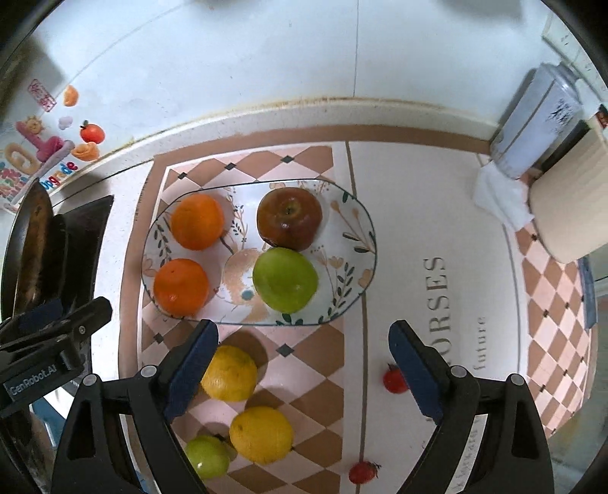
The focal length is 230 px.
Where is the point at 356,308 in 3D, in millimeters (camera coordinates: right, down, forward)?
(55, 52, 236)

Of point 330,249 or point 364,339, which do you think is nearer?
point 364,339

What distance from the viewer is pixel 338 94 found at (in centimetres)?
26.4

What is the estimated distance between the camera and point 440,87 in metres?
0.222

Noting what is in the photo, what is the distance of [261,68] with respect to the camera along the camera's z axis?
0.218 meters

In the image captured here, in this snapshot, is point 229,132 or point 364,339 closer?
point 364,339

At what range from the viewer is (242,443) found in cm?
15.7

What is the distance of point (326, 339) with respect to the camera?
0.230m

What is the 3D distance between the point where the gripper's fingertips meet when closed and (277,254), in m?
0.087

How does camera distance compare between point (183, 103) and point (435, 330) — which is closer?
point (435, 330)

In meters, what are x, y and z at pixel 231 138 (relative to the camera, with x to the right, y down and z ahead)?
(-0.111, -0.185, 0.318)

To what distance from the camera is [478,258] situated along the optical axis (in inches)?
9.28

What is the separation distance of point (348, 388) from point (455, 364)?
12.8cm

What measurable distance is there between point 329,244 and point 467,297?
0.178 metres

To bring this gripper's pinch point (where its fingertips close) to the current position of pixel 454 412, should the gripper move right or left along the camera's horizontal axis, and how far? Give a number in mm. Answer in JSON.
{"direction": "right", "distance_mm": 44}

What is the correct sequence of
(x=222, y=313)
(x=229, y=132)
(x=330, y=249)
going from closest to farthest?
(x=222, y=313)
(x=330, y=249)
(x=229, y=132)

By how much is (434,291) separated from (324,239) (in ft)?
0.454

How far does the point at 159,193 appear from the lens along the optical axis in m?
0.308

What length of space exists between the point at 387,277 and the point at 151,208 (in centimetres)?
34.4

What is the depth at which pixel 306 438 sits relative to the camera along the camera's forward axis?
0.200 meters

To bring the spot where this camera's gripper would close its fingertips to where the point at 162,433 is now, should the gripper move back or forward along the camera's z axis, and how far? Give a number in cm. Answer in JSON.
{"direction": "back", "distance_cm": 8.8}

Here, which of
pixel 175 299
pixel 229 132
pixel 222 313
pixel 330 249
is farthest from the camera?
pixel 229 132

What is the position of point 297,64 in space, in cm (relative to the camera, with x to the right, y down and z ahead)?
(-0.7, -23.8, 21.4)

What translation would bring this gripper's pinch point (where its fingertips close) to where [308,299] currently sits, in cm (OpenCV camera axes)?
(0.3, 0.0, 7.9)

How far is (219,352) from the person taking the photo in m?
0.197

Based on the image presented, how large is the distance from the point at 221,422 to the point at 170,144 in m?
0.415

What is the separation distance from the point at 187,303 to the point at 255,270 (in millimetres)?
78
